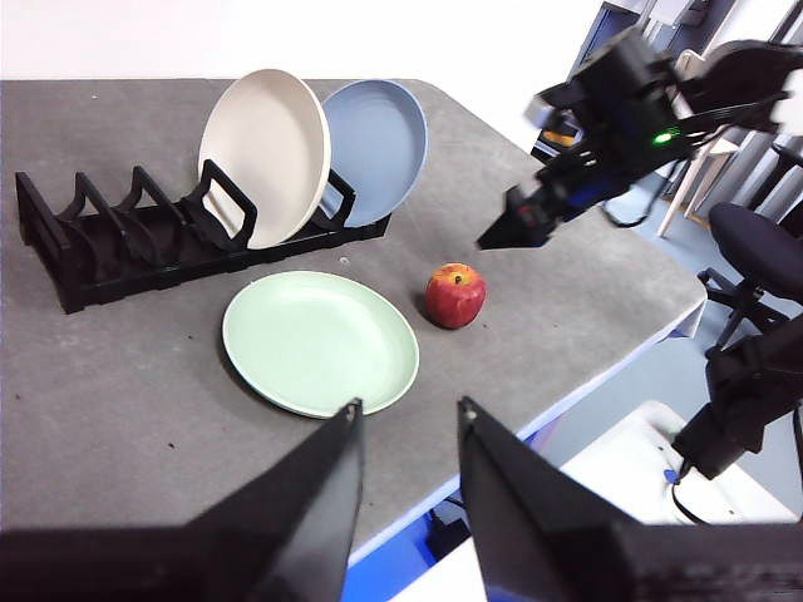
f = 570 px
Would a small pan to the left move the rack at pixel 113,253 closer to the edge of the picture?
A) yes
B) no

B)

Which side of the frame, right or left, is free of the rack at pixel 113,253?
A) left
B) right

B)

Shooting from very close at one fixed distance, which of the apple or the plate at pixel 314,339 would need more photos stitched together to cover all of it?
A) the plate
B) the apple

A)

